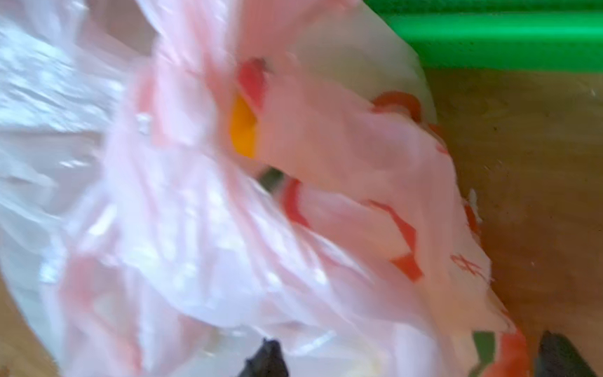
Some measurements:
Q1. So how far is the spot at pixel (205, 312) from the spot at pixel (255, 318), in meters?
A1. Roughly 0.014 meters.

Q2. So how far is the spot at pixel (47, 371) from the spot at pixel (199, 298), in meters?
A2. Roughly 0.380 meters.

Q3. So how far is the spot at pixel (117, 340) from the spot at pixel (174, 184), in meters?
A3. Roughly 0.057 meters.

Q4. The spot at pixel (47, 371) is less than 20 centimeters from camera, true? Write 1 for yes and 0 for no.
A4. 0

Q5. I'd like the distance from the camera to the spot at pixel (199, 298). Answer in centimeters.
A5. The spot at pixel (199, 298) sits about 14.8 centimeters away.

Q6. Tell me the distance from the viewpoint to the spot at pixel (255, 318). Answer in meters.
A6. 0.147 meters from the camera.

